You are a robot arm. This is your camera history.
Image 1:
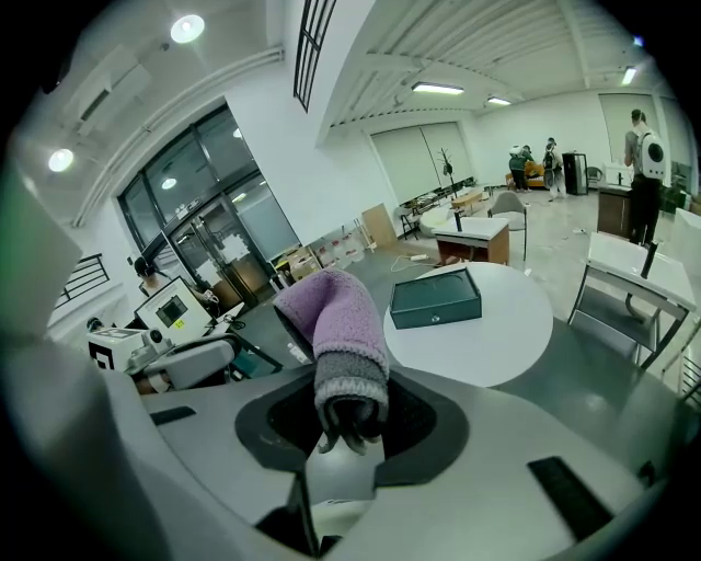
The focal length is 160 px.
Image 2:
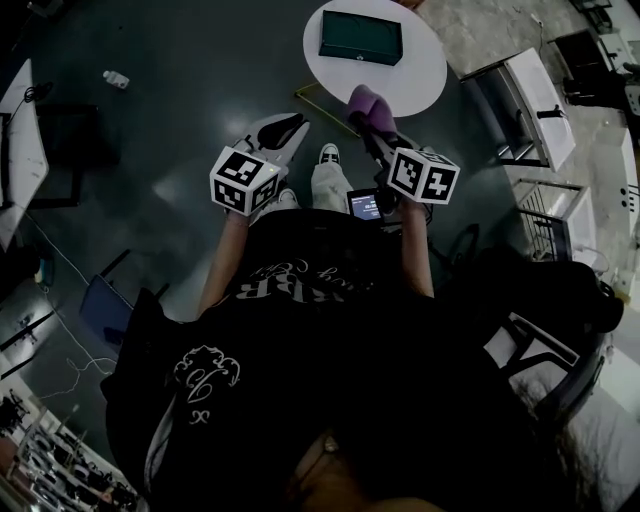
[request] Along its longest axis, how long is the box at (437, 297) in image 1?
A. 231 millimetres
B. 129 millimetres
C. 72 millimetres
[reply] A.
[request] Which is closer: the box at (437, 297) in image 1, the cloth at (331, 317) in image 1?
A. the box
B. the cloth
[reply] B.
